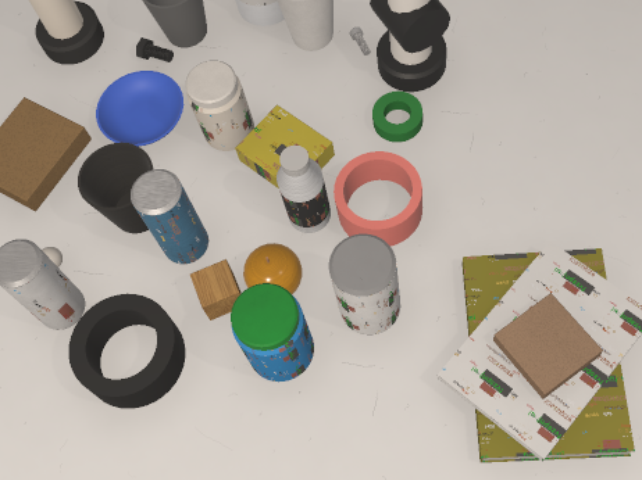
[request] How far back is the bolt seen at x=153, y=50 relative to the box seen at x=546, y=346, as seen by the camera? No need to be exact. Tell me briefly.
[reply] Close to 25 cm.
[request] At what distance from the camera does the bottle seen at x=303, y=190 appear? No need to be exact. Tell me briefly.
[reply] About 97 cm from the camera.
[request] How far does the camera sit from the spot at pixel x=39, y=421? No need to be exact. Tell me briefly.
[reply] Roughly 100 cm from the viewpoint.
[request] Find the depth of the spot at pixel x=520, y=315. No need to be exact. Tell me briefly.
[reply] That's 93 cm.
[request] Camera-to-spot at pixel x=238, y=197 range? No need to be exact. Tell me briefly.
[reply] Depth: 108 cm.
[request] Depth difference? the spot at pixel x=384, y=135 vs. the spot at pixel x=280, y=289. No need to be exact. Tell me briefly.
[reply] It's 18 cm deeper.
